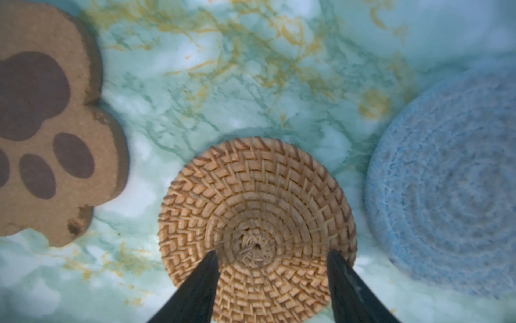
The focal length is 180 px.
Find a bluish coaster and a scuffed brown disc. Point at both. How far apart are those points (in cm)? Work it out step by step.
Bluish coaster: pixel (441, 179), depth ≈ 8.4 cm
Scuffed brown disc: pixel (255, 203), depth ≈ 9.1 cm
Difference in the image plane ≈ 8.8 cm
Depth difference = 9.1 - 8.4 = 0.7 cm
Straight-line distance = sqrt(difference in the image plane^2 + depth difference^2) = sqrt(8.8^2 + 0.7^2) = 8.8 cm
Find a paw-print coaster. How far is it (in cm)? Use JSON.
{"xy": [65, 157], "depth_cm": 9.4}
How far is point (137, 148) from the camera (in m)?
0.10
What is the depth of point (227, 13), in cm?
8.3
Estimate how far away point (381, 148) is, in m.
0.08
